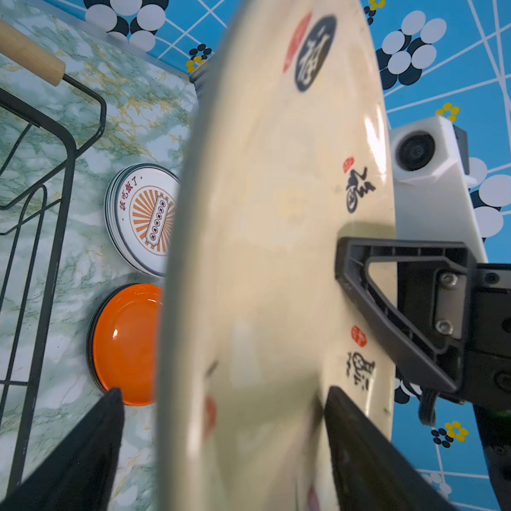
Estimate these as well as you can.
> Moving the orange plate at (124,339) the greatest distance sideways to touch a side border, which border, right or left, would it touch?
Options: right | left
right
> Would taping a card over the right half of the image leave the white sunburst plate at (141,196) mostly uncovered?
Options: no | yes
yes
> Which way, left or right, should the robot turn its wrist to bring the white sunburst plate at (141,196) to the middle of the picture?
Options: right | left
left
